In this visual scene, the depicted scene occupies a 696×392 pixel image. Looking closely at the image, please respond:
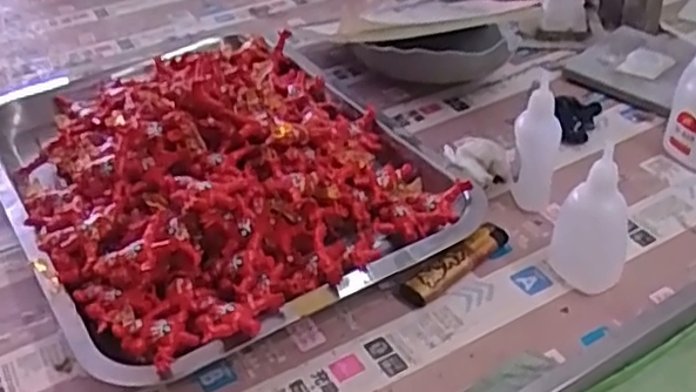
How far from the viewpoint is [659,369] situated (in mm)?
389

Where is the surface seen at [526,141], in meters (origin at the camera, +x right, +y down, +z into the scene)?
(0.114, -0.035, 0.488)

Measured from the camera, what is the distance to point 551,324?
42.9cm

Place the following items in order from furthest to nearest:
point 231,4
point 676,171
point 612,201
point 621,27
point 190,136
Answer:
point 231,4
point 621,27
point 676,171
point 190,136
point 612,201

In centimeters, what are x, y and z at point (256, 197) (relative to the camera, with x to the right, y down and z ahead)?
(-5.2, 0.1, 43.8)

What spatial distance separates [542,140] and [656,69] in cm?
18.7

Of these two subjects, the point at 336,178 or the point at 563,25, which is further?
the point at 563,25

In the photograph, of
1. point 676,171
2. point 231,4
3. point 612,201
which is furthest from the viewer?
point 231,4

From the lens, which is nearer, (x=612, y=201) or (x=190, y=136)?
(x=612, y=201)

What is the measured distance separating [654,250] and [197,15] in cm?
53.5

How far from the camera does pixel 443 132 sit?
0.589m

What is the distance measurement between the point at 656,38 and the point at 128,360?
0.520 m

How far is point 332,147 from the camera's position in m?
0.507

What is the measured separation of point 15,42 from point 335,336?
534 mm

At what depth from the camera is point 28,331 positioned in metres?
0.444

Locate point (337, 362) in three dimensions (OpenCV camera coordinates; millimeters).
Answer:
(-6, 91, 417)

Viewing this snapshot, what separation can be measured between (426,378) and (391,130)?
19.8cm

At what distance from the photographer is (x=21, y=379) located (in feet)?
1.365

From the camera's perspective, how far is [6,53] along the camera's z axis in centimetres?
76.4

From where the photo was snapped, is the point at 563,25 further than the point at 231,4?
No

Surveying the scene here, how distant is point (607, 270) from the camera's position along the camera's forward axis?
0.442 m

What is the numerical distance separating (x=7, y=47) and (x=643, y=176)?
0.618 m

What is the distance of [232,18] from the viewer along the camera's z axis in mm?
804
